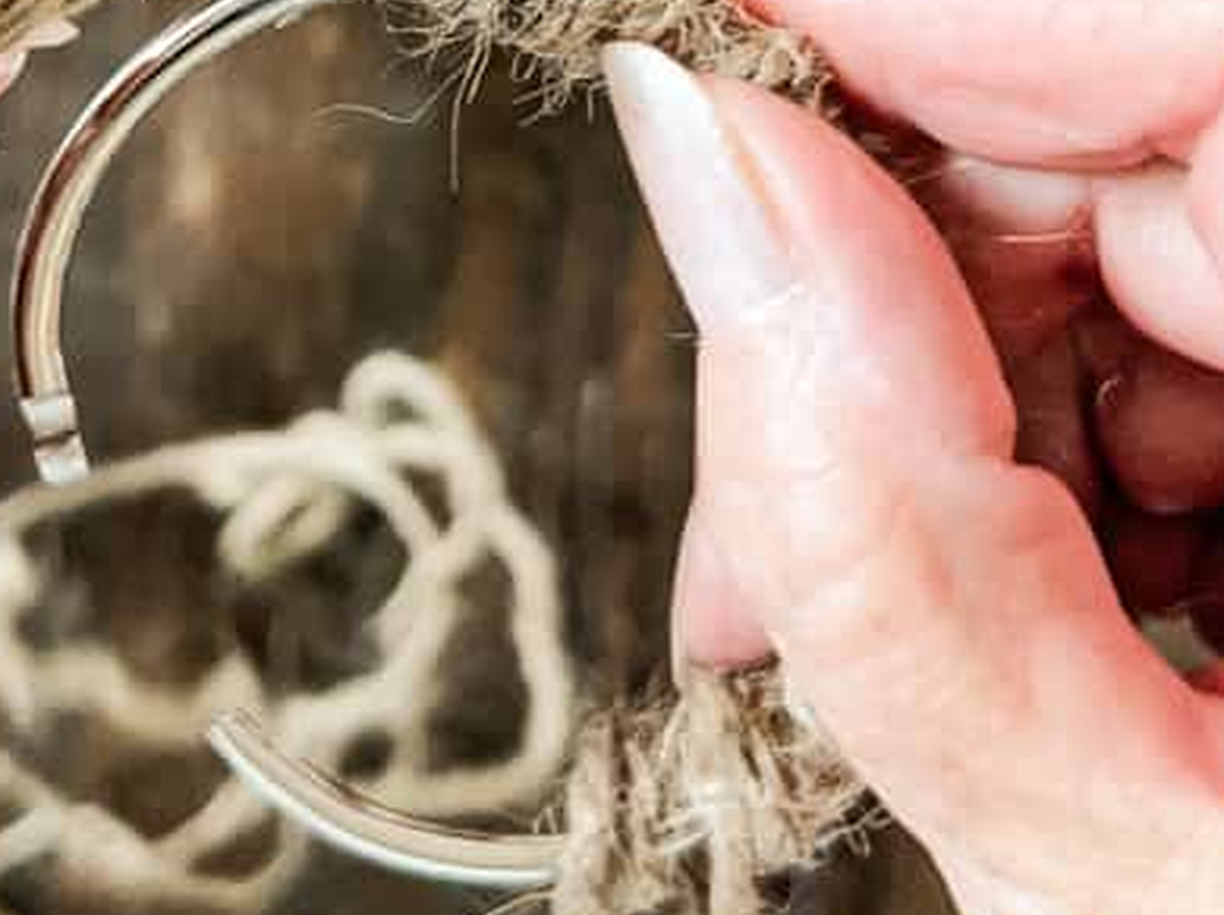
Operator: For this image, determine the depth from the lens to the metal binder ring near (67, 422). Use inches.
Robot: It's 8.2in away.
